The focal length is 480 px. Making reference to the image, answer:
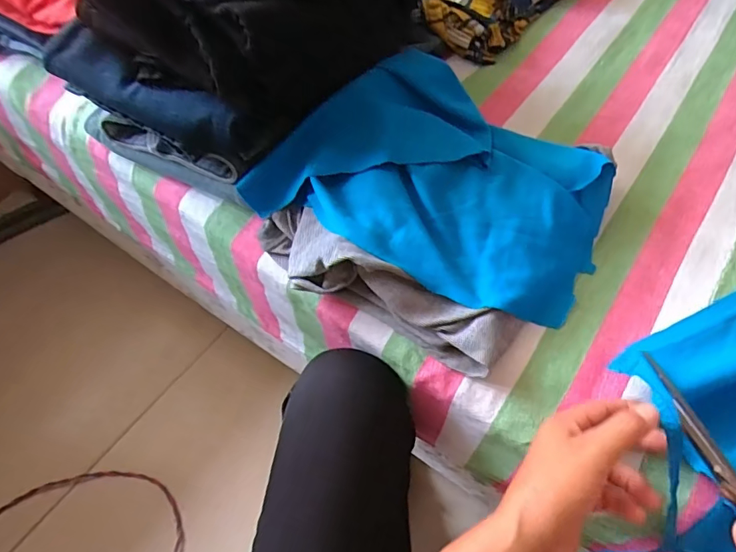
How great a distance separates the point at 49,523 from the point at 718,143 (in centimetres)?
104.5

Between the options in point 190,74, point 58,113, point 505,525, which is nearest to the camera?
point 505,525

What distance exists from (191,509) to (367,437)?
20.73 inches

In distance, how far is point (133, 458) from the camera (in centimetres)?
83.8

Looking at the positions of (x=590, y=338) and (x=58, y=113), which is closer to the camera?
(x=590, y=338)

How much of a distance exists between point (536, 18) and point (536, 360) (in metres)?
0.474

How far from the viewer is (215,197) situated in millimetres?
499

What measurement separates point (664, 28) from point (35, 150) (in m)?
0.864

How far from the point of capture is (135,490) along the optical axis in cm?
81.5

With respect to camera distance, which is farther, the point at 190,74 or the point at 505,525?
the point at 190,74

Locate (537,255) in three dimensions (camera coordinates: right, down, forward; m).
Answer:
(0.144, -0.017, 0.391)

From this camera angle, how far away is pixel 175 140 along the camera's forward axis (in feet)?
1.459

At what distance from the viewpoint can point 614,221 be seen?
1.433ft

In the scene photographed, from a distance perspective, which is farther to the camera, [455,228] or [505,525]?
[455,228]

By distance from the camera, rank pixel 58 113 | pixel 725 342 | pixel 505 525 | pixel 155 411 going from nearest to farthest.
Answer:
1. pixel 505 525
2. pixel 725 342
3. pixel 58 113
4. pixel 155 411

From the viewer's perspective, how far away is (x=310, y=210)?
0.444 metres

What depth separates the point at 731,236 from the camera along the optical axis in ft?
1.369

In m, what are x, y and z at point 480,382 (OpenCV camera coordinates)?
(0.092, 0.087, 0.381)

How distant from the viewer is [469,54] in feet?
1.861

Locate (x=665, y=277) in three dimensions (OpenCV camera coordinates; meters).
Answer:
(0.267, 0.001, 0.404)

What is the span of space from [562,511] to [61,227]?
1.056 m

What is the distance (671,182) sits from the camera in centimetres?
45.9

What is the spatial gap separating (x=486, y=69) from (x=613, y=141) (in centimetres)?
17.5
